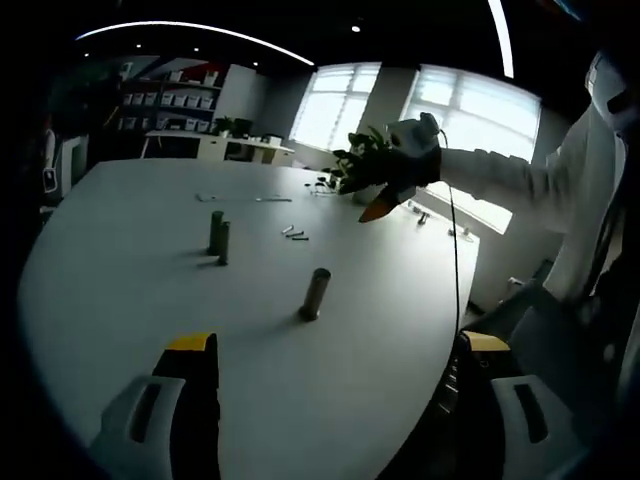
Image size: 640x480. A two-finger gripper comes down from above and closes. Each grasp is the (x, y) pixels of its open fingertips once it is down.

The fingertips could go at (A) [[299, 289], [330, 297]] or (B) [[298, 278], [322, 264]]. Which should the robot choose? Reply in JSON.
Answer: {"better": "A", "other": "misses"}

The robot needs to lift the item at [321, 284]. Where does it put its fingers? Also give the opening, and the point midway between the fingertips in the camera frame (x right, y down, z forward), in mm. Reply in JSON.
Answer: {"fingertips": [[296, 302], [331, 285]], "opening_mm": 62, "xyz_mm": [-20, 57, 239]}

